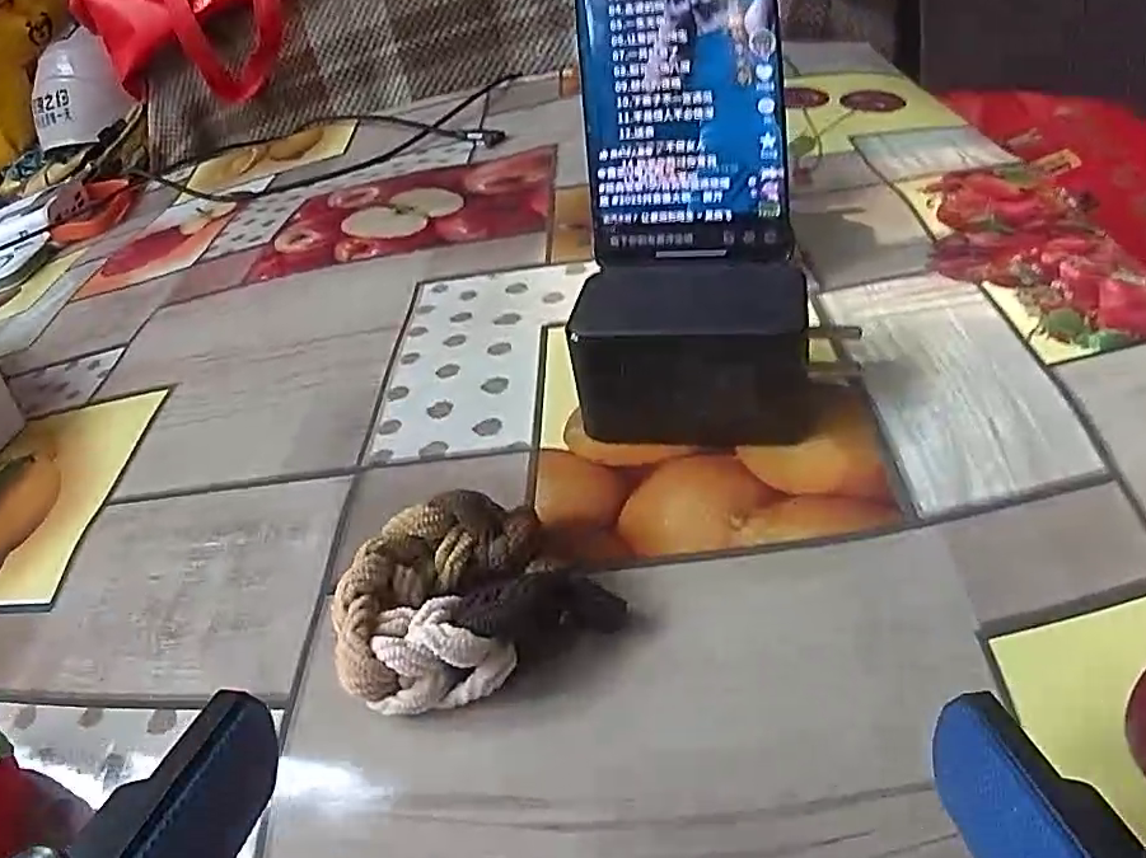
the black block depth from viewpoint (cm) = 20.7
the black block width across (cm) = 6.4
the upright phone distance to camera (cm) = 25.1
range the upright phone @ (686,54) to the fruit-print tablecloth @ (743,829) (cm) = 24.5
